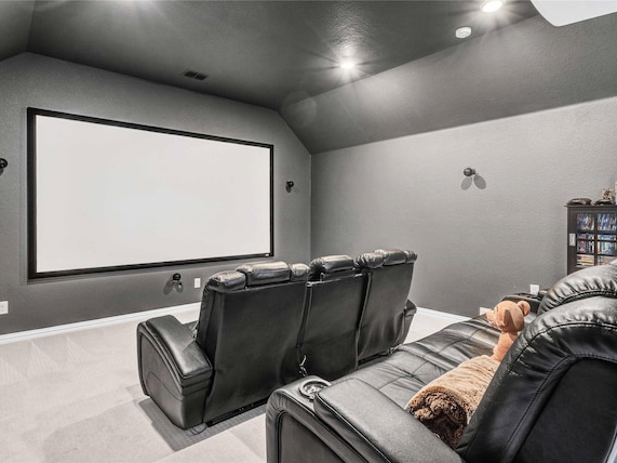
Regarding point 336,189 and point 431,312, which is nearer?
point 431,312

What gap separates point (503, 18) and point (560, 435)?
328 centimetres

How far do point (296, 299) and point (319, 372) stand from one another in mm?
699

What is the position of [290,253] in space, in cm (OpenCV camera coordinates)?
(-31, 38, 613)

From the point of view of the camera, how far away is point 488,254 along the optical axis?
4096 mm

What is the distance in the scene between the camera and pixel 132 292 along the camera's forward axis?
4425 millimetres

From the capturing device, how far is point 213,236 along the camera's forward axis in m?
5.14

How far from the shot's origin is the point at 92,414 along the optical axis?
2259 mm

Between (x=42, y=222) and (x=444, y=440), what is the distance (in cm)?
427

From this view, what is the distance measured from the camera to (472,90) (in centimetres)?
383

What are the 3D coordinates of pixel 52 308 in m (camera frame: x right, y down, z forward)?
(-2.76, 0.83, 3.89)

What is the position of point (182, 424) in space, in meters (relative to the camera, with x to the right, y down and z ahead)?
(-0.69, 1.06, 1.97)

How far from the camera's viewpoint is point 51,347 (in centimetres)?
343

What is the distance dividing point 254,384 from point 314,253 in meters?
4.29

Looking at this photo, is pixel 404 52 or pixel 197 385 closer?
pixel 197 385

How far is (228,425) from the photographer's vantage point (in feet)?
7.05

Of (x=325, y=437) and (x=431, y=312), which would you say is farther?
(x=431, y=312)

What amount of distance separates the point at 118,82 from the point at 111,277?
2312mm

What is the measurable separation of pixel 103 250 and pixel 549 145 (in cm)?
501

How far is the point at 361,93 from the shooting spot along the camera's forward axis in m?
4.63

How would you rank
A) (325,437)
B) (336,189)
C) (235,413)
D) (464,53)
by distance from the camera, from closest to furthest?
(325,437), (235,413), (464,53), (336,189)

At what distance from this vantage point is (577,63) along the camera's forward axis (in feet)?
10.2

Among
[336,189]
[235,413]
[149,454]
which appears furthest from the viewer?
[336,189]
